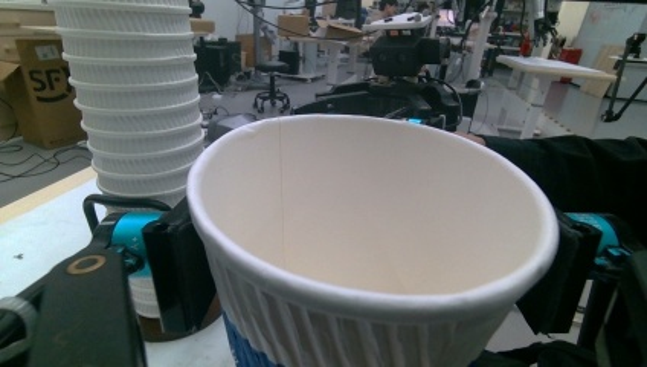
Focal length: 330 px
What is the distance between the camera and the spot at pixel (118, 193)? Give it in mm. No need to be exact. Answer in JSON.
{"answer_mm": 226}

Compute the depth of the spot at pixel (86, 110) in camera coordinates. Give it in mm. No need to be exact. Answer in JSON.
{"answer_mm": 209}

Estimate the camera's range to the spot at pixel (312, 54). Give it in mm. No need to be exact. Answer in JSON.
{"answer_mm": 4225}

